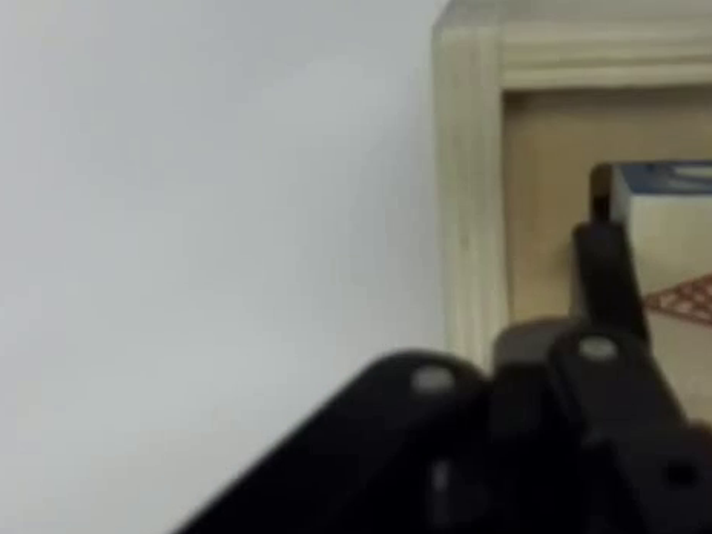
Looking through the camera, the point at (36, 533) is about 37.8 cm away.
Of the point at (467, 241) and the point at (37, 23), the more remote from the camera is the point at (37, 23).
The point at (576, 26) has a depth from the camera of 16.6 cm.
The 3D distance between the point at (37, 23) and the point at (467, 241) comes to 18.0 cm.
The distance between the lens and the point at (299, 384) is 34.5 cm.
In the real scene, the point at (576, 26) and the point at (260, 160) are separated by 16.5 cm, point to point.
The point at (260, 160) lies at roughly 32.0 cm from the camera.
